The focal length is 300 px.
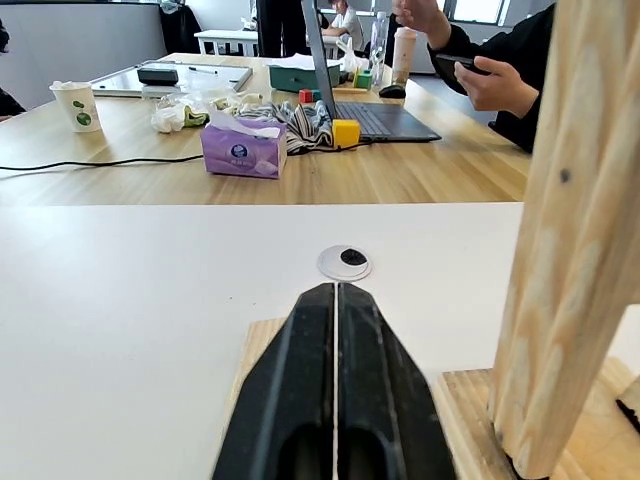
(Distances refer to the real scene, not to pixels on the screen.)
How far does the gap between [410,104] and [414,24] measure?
0.20 meters

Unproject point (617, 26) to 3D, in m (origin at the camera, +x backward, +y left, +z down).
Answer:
(-0.075, -0.075, -0.061)

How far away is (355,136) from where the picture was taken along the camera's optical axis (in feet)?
1.86

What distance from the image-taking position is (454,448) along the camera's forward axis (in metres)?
0.17

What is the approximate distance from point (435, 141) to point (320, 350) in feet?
2.19

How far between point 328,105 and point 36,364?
0.65m

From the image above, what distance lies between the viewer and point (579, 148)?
0.304 ft

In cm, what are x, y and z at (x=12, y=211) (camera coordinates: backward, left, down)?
(-35.2, 37.2, -6.0)

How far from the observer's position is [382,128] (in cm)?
65.2

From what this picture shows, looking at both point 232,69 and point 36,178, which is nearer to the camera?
point 36,178

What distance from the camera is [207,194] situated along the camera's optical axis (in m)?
0.42

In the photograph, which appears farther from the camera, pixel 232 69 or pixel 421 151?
pixel 232 69

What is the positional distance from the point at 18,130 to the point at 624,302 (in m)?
0.87

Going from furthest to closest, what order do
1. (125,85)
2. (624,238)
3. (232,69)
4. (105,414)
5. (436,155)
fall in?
(232,69) > (125,85) > (436,155) > (105,414) > (624,238)

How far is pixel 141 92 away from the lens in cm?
76.7

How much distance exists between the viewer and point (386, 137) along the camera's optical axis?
61.8 centimetres

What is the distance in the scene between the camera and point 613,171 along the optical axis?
0.09 m

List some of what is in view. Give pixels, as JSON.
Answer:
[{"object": "round cable grommet", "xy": [343, 263]}, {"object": "standing leg", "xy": [575, 230]}]
